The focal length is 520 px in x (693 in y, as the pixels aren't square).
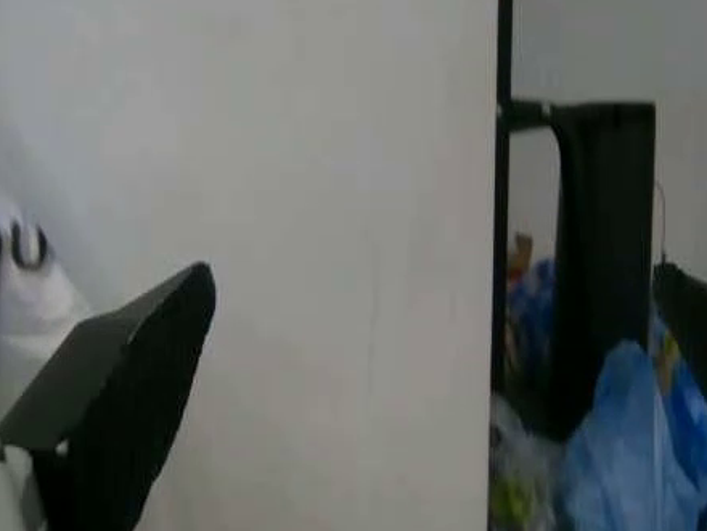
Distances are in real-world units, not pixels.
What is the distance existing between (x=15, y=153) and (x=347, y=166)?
0.905 feet

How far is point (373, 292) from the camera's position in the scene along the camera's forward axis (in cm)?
49.7

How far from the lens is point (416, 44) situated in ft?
1.579

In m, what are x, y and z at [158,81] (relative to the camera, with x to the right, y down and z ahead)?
(-0.165, -0.117, 0.452)

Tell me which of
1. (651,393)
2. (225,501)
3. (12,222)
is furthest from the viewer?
(651,393)

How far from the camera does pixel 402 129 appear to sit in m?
0.487

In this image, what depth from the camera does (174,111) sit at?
45.6 cm

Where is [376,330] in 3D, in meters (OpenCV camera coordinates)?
(0.023, 0.047, 0.501)

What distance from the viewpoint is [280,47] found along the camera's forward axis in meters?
0.464

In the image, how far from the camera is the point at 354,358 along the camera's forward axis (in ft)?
1.640

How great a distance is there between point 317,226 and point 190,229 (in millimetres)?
111

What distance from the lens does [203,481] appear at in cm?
48.8

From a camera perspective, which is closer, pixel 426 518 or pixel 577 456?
pixel 426 518

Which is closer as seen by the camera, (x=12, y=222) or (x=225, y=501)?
(x=12, y=222)

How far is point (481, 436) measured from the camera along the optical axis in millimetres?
530

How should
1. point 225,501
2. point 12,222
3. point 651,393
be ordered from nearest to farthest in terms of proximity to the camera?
point 12,222, point 225,501, point 651,393

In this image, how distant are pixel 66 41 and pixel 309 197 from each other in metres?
0.220

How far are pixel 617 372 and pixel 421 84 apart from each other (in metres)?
0.442

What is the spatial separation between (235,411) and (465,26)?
34.3 cm

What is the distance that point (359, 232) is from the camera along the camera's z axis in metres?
0.490

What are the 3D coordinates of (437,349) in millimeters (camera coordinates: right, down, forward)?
(84, 63, 513)

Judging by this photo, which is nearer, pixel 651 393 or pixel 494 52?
pixel 494 52

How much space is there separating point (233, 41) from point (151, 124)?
8.8 centimetres
